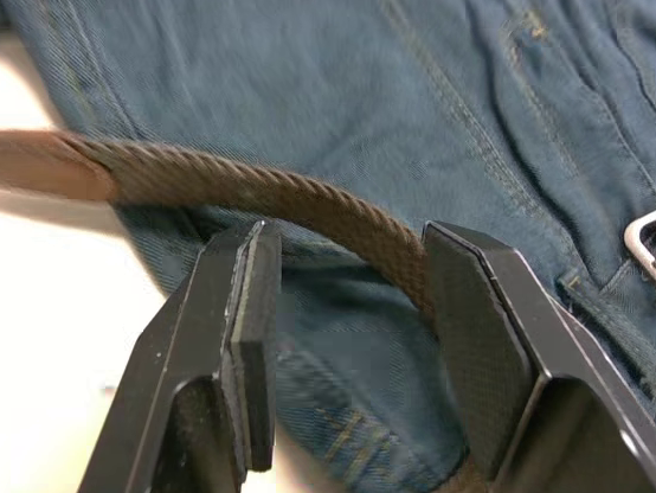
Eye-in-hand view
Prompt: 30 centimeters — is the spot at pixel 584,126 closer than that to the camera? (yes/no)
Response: yes

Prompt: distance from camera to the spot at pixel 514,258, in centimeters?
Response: 7.6

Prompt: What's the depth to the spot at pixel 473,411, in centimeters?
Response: 7.6

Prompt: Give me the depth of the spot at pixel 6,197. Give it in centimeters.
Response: 13.4

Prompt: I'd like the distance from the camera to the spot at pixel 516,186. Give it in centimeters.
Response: 19.7

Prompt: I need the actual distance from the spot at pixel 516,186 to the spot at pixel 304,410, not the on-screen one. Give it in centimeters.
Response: 12.7

